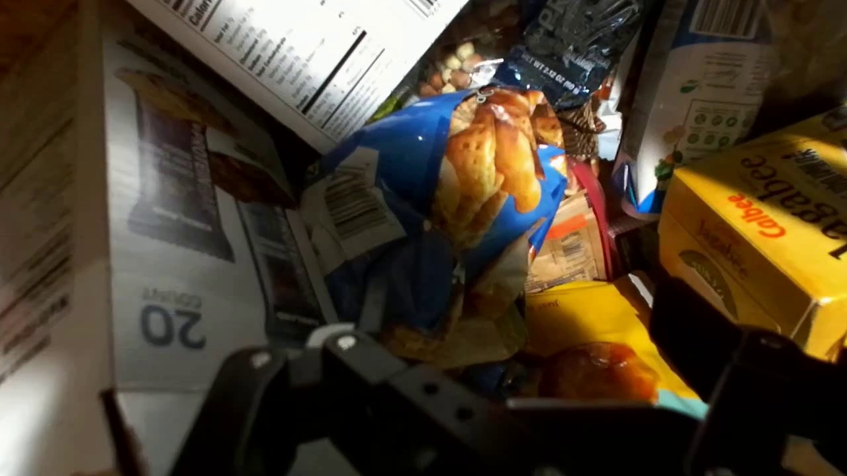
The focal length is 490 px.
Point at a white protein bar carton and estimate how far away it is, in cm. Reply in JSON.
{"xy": [710, 51], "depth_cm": 24.7}
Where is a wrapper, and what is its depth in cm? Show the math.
Position in the image: (433, 192)
Edge pixels: (420, 101), (462, 365)
Apparent span = sqrt((462 - 420)^2 + (365 - 101)^2) = 267 px
True span ≈ 12.4 cm
Depth = focal length * true span / apparent span = 490 * 12.4 / 267 = 22.8 cm
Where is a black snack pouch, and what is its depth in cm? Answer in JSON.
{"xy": [580, 32], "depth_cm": 26.3}
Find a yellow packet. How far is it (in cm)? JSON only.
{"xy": [586, 331], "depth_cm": 28.3}
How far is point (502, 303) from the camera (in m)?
0.246
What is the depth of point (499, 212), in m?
0.226
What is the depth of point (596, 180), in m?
0.328
